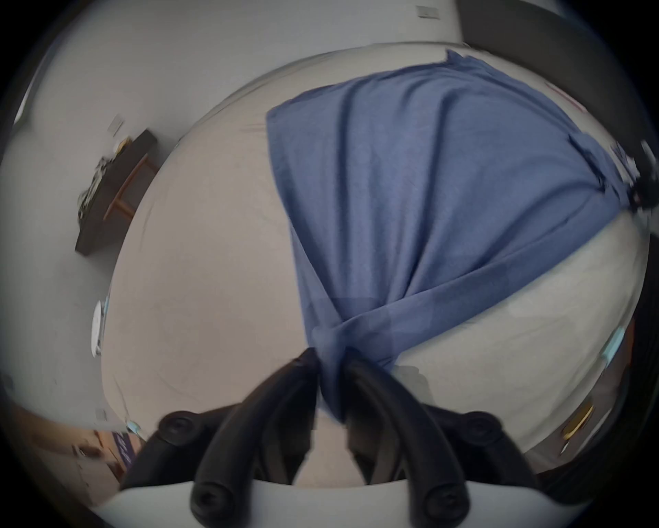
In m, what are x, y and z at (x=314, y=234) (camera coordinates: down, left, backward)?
(-0.024, 0.012, -0.155)

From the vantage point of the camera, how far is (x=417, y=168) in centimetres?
14.0

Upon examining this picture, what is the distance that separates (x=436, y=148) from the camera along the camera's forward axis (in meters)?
0.142

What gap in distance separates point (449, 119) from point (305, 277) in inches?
9.18

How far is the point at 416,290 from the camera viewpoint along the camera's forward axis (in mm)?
116

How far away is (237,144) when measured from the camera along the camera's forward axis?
307 mm

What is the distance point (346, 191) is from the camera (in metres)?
0.159

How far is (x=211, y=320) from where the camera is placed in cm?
15.8

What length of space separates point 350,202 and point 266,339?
0.415 feet

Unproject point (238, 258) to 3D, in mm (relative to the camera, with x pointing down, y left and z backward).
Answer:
(-6, 89, -176)

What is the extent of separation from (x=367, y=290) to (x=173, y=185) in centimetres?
53.4

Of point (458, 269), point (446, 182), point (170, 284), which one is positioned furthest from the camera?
point (170, 284)

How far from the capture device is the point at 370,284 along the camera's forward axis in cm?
12.9

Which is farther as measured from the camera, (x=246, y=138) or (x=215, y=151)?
(x=215, y=151)

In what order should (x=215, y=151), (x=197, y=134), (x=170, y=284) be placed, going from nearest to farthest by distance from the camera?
(x=170, y=284)
(x=215, y=151)
(x=197, y=134)

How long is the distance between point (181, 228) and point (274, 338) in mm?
250

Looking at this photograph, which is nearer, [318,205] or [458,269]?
[458,269]

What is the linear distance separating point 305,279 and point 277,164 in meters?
0.158

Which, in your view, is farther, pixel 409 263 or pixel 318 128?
pixel 318 128

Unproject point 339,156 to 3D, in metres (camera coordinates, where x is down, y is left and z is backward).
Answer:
(-0.108, -0.010, -0.175)

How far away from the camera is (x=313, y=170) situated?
0.186 m

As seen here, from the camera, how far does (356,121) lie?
0.200 m

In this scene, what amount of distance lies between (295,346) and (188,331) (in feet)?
0.427
